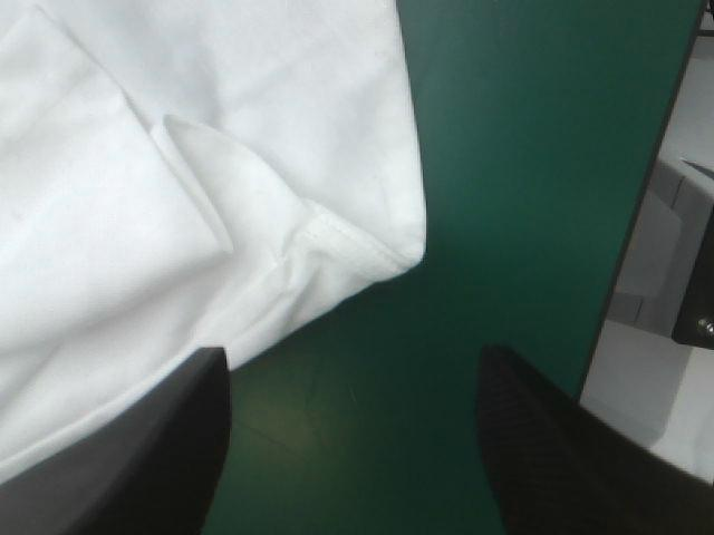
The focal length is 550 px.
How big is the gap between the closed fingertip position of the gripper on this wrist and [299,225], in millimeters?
82

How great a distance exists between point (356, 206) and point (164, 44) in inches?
3.24

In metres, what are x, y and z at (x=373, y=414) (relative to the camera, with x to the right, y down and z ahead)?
(0.008, 0.065, 0.205)

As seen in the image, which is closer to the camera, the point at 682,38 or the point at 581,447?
the point at 581,447

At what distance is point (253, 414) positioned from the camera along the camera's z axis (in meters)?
0.20

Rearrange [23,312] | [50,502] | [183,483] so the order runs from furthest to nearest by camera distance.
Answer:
[23,312] → [183,483] → [50,502]

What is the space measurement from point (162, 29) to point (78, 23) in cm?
2.4

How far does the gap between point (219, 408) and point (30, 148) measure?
0.12m

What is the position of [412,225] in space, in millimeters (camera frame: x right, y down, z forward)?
(21, -5, 196)

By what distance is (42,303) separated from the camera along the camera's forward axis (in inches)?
7.30

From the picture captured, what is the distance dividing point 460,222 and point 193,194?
3.69 inches

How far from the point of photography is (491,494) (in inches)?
8.50

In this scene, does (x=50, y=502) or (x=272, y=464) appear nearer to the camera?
(x=50, y=502)

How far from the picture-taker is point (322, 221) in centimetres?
19.0

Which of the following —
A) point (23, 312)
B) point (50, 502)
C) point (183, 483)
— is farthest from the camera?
point (23, 312)

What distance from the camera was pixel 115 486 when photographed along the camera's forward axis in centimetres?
6.8

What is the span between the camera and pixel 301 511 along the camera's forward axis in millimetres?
208

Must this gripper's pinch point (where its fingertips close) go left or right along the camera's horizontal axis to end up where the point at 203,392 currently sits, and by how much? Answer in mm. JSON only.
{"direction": "left", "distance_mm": 28}

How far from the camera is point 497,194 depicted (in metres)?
0.20

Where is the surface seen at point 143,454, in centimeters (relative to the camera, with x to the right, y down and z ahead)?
(-2.9, 2.9, 7.6)

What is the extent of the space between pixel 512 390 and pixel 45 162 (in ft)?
0.53

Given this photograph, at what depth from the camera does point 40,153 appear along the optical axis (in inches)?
7.11

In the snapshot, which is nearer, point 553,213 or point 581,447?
point 581,447

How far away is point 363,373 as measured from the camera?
0.669 ft

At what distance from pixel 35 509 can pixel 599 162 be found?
0.20 metres

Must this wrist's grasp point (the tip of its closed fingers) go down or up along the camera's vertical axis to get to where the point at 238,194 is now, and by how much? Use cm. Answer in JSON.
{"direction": "up", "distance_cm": 4.7}

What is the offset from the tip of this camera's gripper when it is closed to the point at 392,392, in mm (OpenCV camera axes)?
(13, 26, 86)
